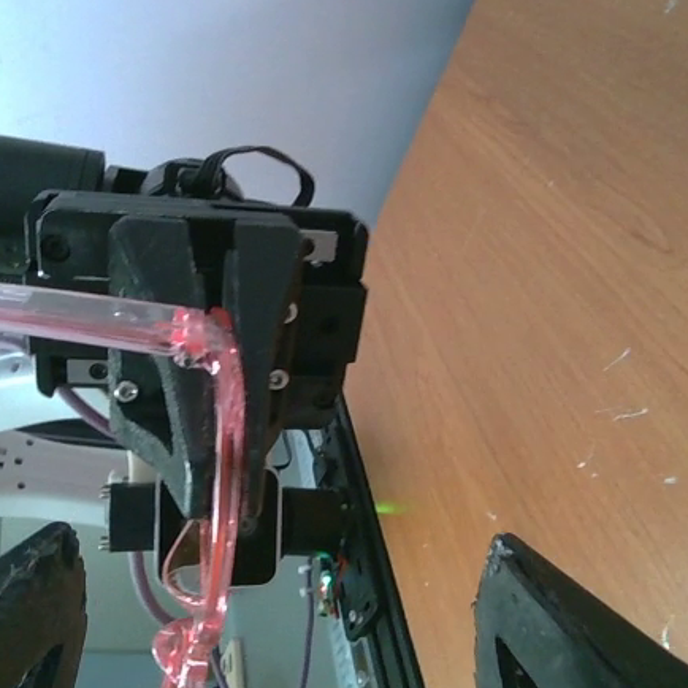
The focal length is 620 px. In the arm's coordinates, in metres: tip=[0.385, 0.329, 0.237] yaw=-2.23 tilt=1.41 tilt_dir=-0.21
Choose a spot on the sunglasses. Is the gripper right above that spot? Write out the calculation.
Sunglasses: pixel (224, 439)
Where the gripper would land: right of the image
Offset right in the image ≈ -0.007 m
Offset up in the image ≈ 0.021 m
Image right, in the arm's axes = (cos(yaw), sin(yaw)) = (cos(-2.23), sin(-2.23)) = (-0.612, -0.790)
Image up, in the arm's axes = (-sin(yaw), cos(yaw)) = (0.790, -0.612)
Move = offset right * image right + offset up * image up = -0.007 * (-0.612, -0.790) + 0.021 * (0.790, -0.612) = (0.021, -0.007) m
Target = tip + move = (0.385, 0.329) + (0.021, -0.007) = (0.406, 0.322) m
Length of the move = sqrt(0.021^2 + (-0.007)^2) = 0.022 m
Lined up (within 0.02 m)? 0.022 >= 0.02, so no
